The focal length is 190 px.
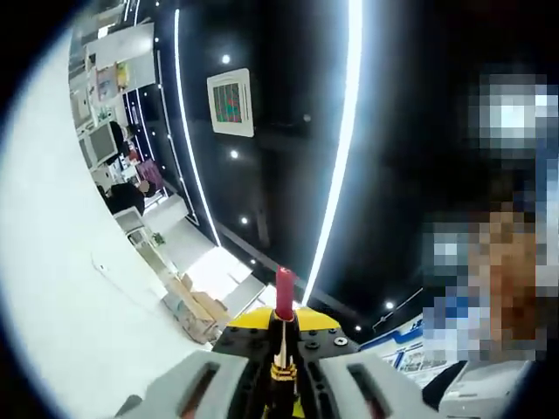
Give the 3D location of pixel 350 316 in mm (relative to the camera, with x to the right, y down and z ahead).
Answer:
(1663, 2332, 3881)

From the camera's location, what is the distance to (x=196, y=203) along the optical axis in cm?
533.2

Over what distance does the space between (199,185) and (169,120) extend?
2073mm

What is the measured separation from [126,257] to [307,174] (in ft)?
7.658

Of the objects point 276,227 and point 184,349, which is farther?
point 276,227

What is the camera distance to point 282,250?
153.85 inches

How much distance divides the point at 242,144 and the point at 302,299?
4.098 meters

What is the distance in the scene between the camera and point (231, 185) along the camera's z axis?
143.83 inches

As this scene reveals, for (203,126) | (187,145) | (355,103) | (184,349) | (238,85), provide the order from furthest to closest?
1. (187,145)
2. (203,126)
3. (238,85)
4. (355,103)
5. (184,349)

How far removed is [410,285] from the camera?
2.411 m

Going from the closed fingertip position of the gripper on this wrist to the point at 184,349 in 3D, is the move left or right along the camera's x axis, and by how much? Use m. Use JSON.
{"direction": "left", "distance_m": 0.262}

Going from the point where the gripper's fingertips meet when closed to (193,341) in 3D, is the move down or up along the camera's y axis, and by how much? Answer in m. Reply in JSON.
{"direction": "down", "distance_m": 0.384}

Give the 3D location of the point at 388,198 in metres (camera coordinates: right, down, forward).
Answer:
(1.311, -0.283, 2.019)

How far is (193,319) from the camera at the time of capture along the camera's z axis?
0.570m

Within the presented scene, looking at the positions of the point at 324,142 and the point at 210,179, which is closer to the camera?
the point at 324,142

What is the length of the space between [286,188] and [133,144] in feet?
26.669

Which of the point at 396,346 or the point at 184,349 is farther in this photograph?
the point at 396,346

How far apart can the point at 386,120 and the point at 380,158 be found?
0.464m

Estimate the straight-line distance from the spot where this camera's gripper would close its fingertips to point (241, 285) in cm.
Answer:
585.2

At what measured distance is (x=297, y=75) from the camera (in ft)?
5.498

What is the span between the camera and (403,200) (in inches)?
74.46

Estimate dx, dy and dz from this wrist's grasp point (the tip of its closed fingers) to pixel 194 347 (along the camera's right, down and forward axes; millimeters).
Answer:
(-284, 359, 319)

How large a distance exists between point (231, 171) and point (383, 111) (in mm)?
2842

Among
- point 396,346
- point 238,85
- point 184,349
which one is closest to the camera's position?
point 184,349

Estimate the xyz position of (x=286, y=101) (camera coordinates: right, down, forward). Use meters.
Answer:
(0.051, -1.504, 1.968)

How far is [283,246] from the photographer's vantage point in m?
3.795

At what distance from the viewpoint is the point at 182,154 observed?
4.263m
